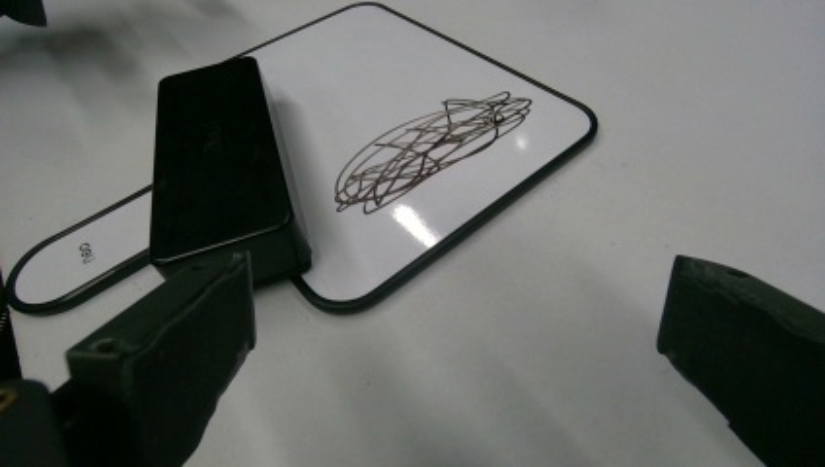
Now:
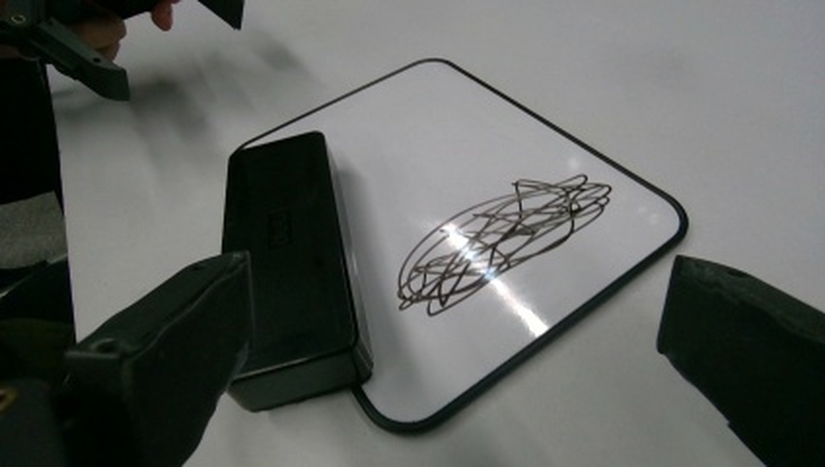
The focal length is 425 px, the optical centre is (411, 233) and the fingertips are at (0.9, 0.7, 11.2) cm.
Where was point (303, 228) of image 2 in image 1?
[236, 135]
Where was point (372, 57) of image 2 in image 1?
[307, 3]
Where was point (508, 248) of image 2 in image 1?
[438, 154]
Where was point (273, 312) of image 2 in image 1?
[208, 203]
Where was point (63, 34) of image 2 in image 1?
out of view
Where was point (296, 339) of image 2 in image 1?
[232, 222]
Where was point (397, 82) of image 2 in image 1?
[332, 23]
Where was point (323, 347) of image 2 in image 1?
[258, 226]
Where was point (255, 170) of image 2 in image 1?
[186, 92]
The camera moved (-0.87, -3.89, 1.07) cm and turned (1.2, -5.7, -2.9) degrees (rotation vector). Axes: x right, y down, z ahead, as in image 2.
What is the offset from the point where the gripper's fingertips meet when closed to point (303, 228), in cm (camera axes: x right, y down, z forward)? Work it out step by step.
Same point in image 1: (236, 135)
Lens distortion: small
Corrected for the turn = (236, 135) rotated by (-1.2, 5.7, 2.9) degrees = (289, 140)
Parallax in y = 140 - 228 = -88 px
Pixels from centre = 140 - 233 = -93 px
Depth = (focal length · move down - pixels from centre · move ahead) / parallax = (425 · (-3.89) - (-93) · 1.07) / (-88) = (-1653.25 - (-99.51)) / (-88) = -1553.74 / (-88) = 17.7 cm
Right of the camera = (x - centre x) · depth / focal length = (303 - 411) · 17.7 / 425 = -4.5 cm
Down from the camera = (y - centre y) · depth / focal length = (228 - 233) · 17.7 / 425 = -0.2 cm
Offset = (right, down, depth) - fingertips = (-4.5, -0.2, 17.7) - (0.9, 0.7, 11.2) = (-5.4, -0.9, 6.5) cm
Between the fingers? no
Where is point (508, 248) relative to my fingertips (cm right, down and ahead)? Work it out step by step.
Same point in image 1: (438, 154)
Lens distortion: small
Corrected for the turn = (438, 154) rotated by (-1.2, 5.7, 2.9) degrees = (484, 165)
Parallax in y = 165 - 248 = -83 px
Pixels from centre = 165 - 233 = -68 px
Depth = (focal length · move down - pixels from centre · move ahead) / parallax = (425 · (-3.89) - (-68) · 1.07) / (-83) = (-1653.25 - (-72.76)) / (-83) = -1580.49 / (-83) = 19.0 cm
Right of the camera = (x - centre x) · depth / focal length = (508 - 411) · 19.0 / 425 = 4.3 cm
Down from the camera = (y - centre y) · depth / focal length = (248 - 233) · 19.0 / 425 = 0.7 cm
Offset = (right, down, depth) - fingertips = (4.3, 0.7, 19.0) - (0.9, 0.7, 11.2) = (3.4, 0.0, 7.8) cm
Between the fingers? no
